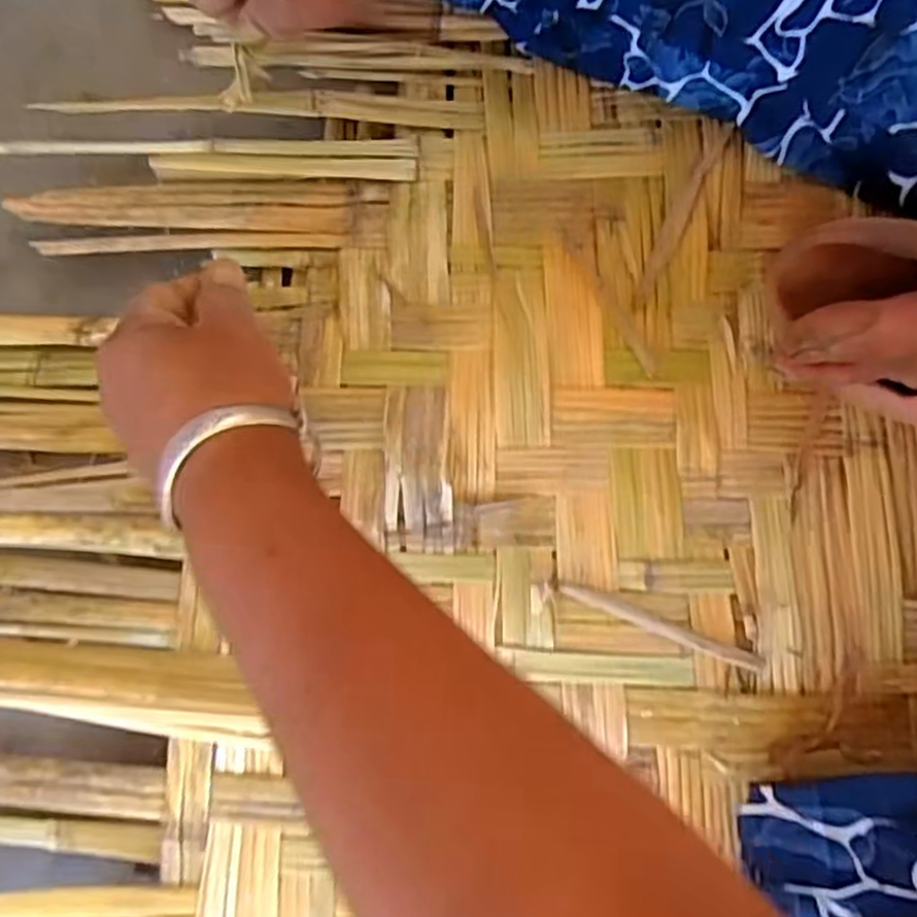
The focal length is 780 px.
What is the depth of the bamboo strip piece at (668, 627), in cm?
34.3
